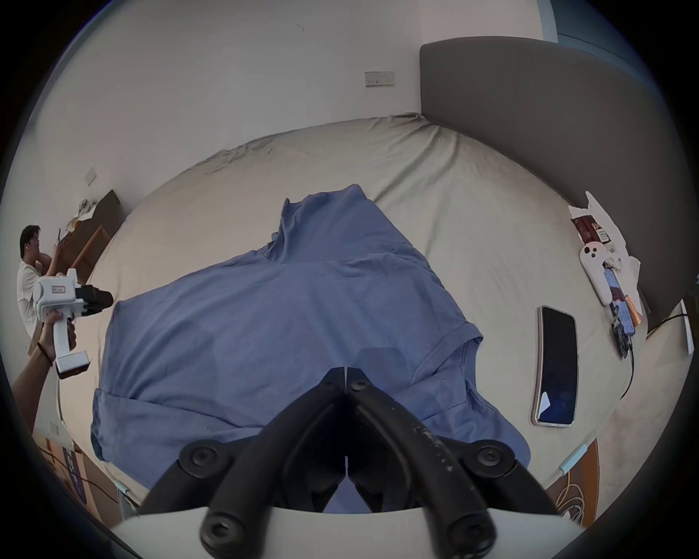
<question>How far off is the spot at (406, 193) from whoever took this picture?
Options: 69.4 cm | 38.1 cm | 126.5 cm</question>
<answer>38.1 cm</answer>
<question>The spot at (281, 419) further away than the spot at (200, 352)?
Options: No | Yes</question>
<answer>No</answer>
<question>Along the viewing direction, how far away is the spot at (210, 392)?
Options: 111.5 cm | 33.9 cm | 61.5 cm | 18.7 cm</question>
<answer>18.7 cm</answer>
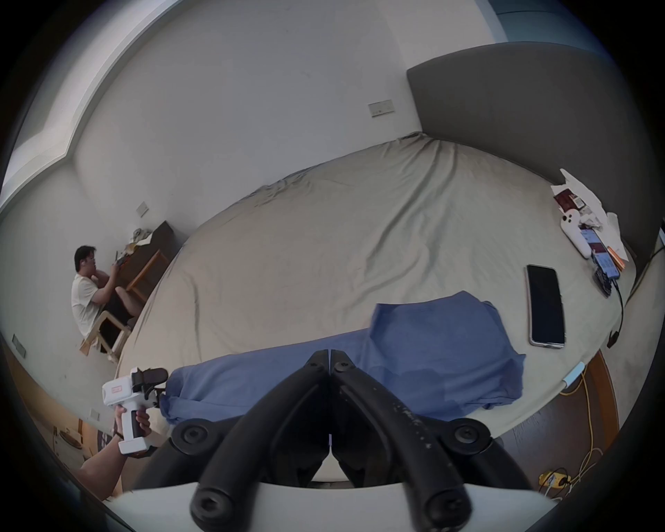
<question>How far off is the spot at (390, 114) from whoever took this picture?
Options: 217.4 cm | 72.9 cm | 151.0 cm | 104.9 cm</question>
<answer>104.9 cm</answer>
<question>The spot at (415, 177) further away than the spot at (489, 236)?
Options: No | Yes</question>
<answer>Yes</answer>
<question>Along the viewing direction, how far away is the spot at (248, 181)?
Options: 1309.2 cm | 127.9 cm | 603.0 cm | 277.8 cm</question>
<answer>127.9 cm</answer>
